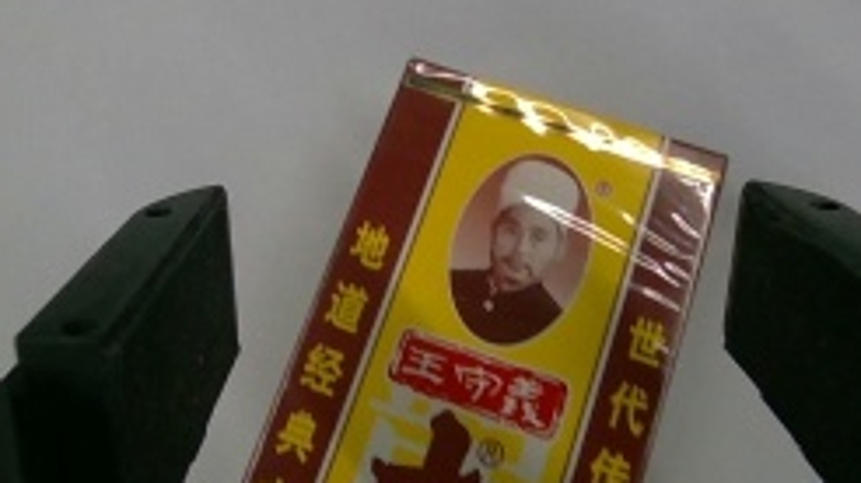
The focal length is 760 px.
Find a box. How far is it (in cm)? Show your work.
Location: (449, 467)
Edge pixels: (307, 324), (651, 432)
Apparent size = √((651 - 307)² + (432 - 324)²) = 361 px
Actual size ≈ 5.6 cm
Depth = focal length · actual size / apparent size = 760 · 5.6 / 361 = 11.8 cm
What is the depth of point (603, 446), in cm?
11.6
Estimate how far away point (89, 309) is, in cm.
6.9
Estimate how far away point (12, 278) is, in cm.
15.3
